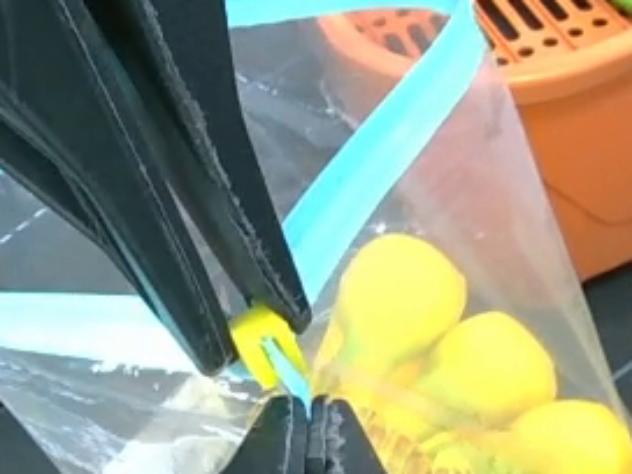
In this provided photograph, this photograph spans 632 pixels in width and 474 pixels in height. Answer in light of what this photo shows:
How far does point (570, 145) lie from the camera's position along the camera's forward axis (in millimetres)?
337

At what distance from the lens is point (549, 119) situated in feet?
1.06

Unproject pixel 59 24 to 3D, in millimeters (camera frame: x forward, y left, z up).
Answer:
(110, 30, 25)

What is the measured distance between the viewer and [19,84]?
111 mm

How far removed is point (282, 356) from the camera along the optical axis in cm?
13.6

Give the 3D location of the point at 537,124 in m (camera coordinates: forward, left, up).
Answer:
(0.324, -0.078, 0.039)

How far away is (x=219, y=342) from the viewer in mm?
137

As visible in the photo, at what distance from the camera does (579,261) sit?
40.0cm

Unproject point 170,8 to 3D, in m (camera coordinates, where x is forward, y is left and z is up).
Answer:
(0.115, 0.018, 0.028)

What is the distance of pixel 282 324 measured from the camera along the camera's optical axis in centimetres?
13.8

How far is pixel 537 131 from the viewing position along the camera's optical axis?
0.33 meters

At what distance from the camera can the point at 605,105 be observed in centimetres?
32.4
